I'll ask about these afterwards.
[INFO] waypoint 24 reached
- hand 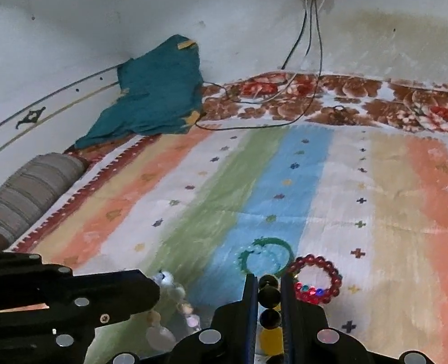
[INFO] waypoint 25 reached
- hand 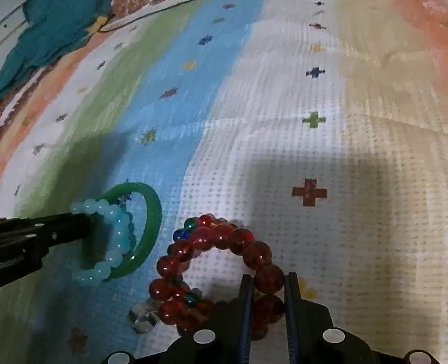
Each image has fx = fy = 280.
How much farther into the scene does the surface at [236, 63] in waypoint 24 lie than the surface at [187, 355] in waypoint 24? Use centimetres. About 102.4 centimeters.
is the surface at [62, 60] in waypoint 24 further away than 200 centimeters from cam No.
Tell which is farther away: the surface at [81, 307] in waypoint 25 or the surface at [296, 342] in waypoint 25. The surface at [81, 307] in waypoint 25.
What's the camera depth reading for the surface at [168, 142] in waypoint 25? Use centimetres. About 22.4 centimeters.
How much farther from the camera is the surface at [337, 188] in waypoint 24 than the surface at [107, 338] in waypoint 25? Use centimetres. 32.4 centimeters.
